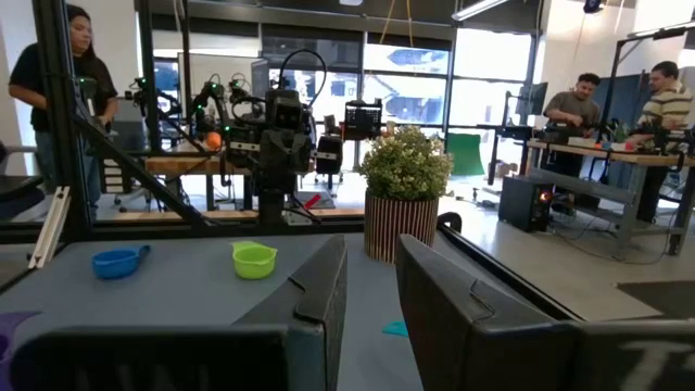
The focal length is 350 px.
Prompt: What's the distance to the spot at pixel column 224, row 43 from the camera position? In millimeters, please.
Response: Estimated at 3775 millimeters.

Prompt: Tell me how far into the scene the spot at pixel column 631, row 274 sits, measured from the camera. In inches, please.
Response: 93.3 inches.

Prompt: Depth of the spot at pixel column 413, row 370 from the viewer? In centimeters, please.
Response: I'd estimate 34.6 centimeters.

